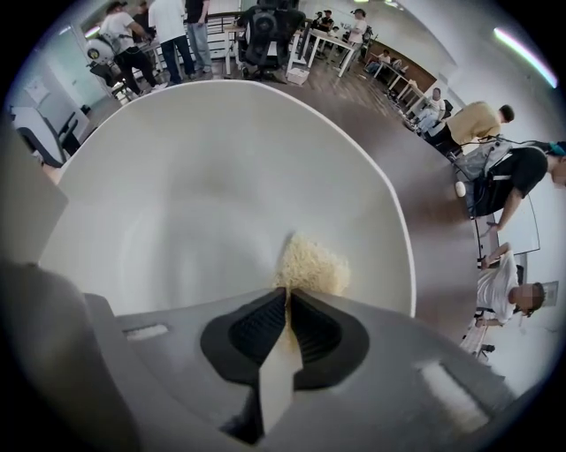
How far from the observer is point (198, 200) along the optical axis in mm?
131

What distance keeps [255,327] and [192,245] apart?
107mm

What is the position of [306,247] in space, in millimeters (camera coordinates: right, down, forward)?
(20, 24, 125)

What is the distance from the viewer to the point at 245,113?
86 millimetres

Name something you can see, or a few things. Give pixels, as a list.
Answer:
- yellow sponge [310, 266]

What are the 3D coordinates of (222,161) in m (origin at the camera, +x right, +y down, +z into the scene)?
(-0.062, -0.060, 0.118)

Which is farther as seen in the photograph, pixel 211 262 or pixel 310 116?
pixel 211 262

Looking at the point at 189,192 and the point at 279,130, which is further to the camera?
the point at 189,192

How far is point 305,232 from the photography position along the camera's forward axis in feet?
0.40

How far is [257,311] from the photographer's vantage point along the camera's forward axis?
71 mm

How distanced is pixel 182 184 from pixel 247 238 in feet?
0.31

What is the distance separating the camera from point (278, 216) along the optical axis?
130mm

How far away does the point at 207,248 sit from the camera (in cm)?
12.9

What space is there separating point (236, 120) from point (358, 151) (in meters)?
0.10

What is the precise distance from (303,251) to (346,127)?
280 millimetres

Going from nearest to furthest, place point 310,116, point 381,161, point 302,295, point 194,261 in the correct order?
point 310,116 < point 302,295 < point 194,261 < point 381,161

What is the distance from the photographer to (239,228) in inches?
5.42

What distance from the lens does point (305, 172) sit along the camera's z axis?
0.322 feet
